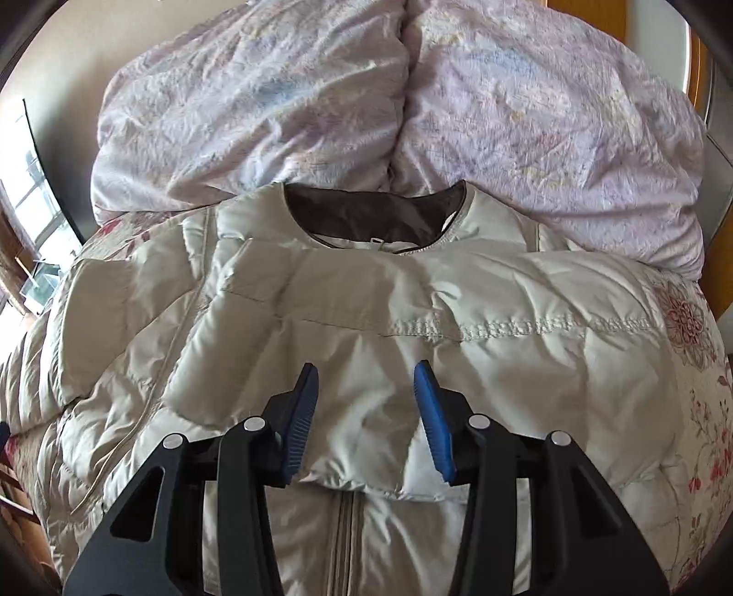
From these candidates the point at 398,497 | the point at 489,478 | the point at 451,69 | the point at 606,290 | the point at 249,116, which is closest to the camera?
the point at 489,478

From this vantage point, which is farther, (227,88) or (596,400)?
(227,88)

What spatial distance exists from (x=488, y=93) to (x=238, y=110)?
0.29 metres

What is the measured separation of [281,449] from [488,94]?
342 millimetres

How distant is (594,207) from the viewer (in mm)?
237

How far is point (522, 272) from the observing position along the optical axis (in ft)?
0.58

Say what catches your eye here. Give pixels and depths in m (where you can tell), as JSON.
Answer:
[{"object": "sleeve", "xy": [412, 330], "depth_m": 0.159}, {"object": "floral bedspread", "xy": [696, 412]}, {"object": "zipper", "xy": [346, 540], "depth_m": 0.096}]

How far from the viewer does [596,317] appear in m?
0.14

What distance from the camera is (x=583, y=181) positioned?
23.1 cm

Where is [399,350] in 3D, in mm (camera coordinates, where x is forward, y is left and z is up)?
(151, -18, -28)

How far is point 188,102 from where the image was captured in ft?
0.89

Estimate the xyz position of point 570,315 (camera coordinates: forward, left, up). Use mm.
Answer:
(145, -130, -11)

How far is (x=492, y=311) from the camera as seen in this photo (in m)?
0.16

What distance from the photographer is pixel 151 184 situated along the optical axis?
0.31 m

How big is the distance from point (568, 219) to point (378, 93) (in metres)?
0.26

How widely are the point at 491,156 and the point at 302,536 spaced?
1.166 feet

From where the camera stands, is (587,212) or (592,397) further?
(587,212)

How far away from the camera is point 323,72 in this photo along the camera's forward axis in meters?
0.23
